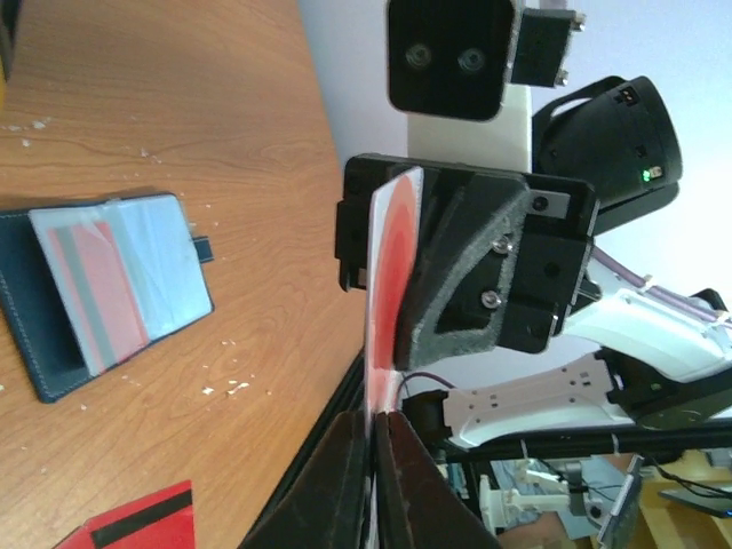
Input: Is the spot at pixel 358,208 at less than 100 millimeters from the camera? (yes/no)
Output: No.
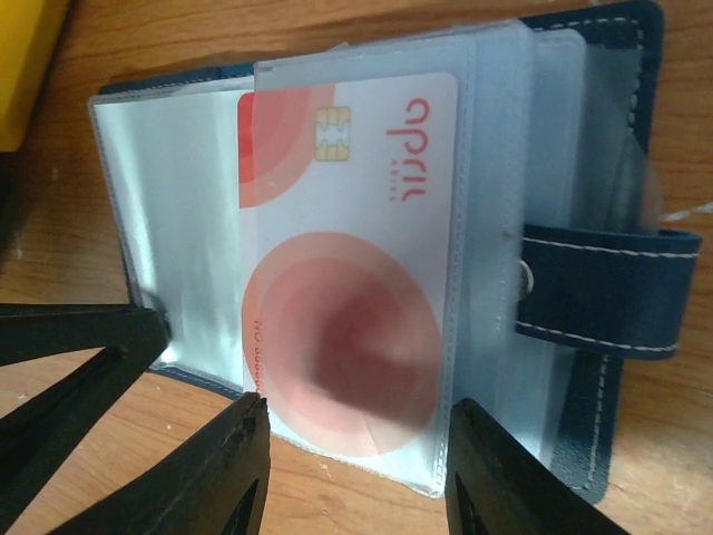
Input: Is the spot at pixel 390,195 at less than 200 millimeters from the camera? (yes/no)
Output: Yes.
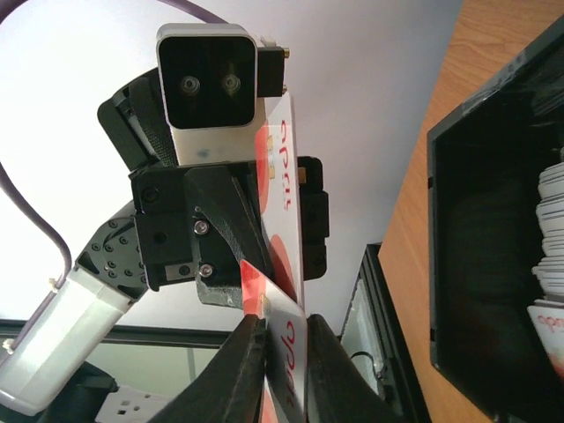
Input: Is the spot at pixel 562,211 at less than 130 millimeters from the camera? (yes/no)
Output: No.
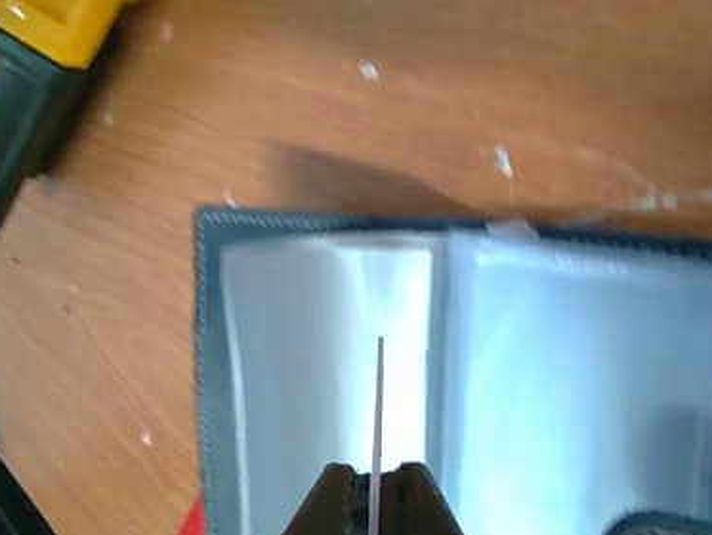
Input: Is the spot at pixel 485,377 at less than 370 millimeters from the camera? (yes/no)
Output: Yes.
